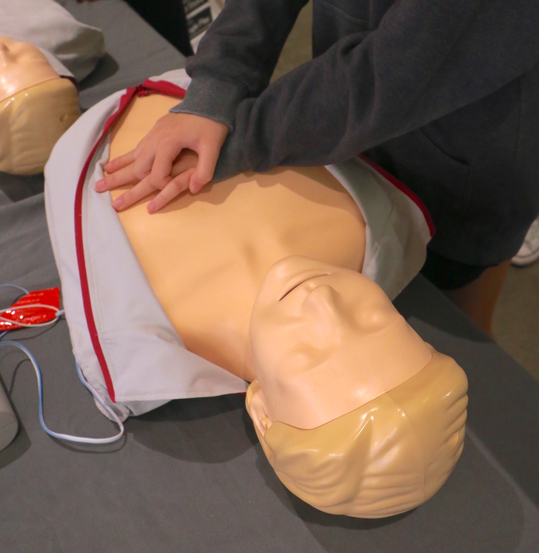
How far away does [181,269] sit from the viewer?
25.2 inches

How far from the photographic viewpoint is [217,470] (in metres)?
0.71

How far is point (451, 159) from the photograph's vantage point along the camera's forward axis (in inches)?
28.0

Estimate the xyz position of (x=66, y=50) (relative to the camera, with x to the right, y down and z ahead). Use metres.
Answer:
(-0.49, -0.55, 1.10)

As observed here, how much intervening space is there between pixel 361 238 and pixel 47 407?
1.92 feet

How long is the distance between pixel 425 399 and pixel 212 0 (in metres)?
1.70

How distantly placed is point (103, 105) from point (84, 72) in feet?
1.54

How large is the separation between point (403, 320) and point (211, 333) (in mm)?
255

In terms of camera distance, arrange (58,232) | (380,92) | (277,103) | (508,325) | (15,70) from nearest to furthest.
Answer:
(380,92)
(277,103)
(58,232)
(15,70)
(508,325)

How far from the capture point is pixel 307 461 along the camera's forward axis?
48 cm

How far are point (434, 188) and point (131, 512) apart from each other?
0.71 m

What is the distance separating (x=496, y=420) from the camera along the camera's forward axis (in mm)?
774

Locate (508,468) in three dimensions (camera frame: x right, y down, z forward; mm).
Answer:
(381, 307, 721)

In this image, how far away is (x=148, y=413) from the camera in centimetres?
75

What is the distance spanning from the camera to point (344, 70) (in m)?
0.52

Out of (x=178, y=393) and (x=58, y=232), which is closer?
(x=178, y=393)

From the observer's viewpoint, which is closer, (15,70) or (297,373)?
(297,373)

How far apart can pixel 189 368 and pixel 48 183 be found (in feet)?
1.35

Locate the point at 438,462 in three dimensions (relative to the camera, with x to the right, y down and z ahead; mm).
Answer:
(184, 203, 492)

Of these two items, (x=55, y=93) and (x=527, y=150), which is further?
(x=55, y=93)

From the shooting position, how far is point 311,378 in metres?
0.49

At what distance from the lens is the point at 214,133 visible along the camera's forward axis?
25.4 inches

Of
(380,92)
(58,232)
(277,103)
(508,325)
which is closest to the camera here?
(380,92)
